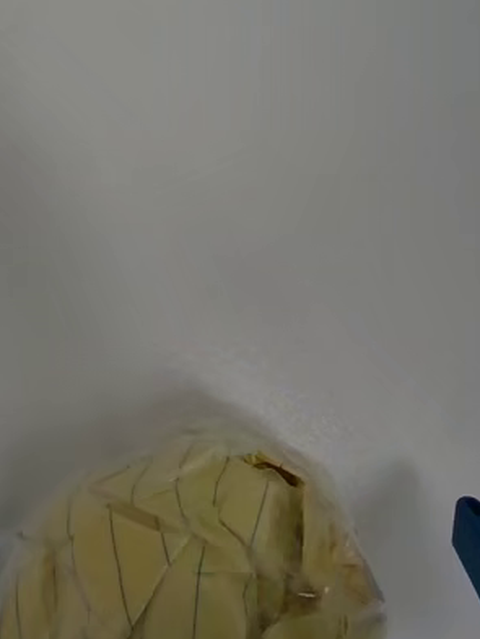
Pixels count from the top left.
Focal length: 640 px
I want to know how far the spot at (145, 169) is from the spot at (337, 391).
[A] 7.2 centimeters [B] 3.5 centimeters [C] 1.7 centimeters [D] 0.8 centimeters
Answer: A
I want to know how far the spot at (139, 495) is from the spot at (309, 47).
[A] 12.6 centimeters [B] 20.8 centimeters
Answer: A
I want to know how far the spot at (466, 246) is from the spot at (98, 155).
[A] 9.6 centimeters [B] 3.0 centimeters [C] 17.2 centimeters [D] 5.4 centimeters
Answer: A
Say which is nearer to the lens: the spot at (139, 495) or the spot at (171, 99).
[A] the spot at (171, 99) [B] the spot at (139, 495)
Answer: B
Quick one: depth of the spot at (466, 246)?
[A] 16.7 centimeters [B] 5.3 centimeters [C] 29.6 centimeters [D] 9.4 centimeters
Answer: A
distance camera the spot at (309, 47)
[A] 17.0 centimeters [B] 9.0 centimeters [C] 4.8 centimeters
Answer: A
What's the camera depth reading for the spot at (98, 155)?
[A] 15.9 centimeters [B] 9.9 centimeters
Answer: A
